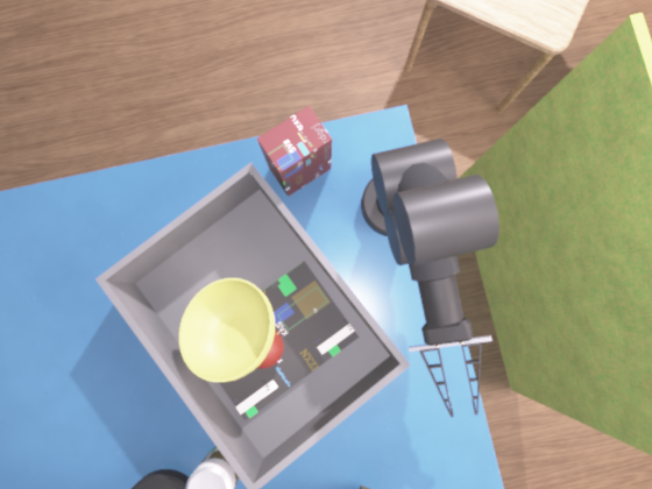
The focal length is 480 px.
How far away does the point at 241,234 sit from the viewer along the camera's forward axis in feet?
2.84

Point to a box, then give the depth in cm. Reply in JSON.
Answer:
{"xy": [297, 150], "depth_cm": 71.9}

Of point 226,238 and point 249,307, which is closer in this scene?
point 249,307

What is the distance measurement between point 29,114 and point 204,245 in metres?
1.39

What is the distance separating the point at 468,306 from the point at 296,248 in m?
1.05

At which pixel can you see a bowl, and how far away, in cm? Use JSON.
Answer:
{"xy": [226, 330], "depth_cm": 78.2}

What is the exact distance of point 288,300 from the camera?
841 mm

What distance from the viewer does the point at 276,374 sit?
826 millimetres

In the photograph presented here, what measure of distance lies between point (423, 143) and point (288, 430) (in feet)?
1.72

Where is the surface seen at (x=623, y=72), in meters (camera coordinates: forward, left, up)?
(0.804, -0.498, 0.288)

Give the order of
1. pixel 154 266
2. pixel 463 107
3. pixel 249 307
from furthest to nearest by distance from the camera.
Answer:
1. pixel 463 107
2. pixel 154 266
3. pixel 249 307

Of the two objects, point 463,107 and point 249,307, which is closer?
point 249,307

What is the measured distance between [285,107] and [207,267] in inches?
43.49

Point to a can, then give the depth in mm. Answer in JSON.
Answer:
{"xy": [211, 483], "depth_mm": 700}

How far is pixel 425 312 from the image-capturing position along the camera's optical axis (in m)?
0.68

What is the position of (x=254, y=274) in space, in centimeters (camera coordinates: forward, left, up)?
(85.6, 12.8, -5.3)

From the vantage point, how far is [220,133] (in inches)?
70.76

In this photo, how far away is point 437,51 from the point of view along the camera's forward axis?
6.029 ft

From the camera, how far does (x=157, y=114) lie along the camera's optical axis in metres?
1.81

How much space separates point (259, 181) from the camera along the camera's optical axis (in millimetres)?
757
